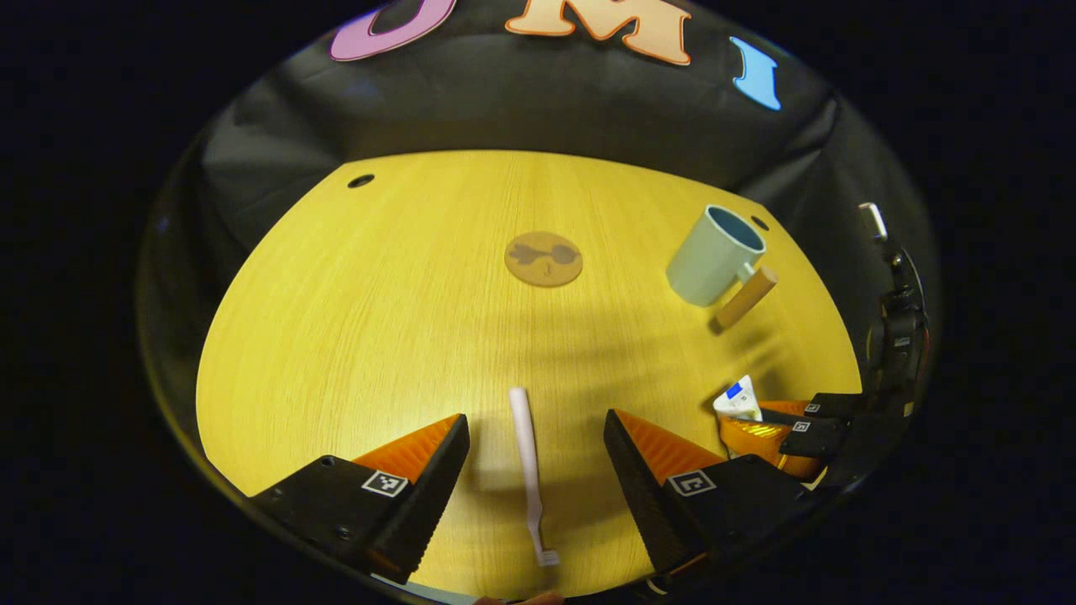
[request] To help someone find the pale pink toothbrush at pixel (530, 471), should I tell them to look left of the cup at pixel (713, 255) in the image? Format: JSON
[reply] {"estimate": "yes"}
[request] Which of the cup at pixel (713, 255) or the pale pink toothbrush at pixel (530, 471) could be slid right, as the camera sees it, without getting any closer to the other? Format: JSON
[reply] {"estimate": "the cup"}
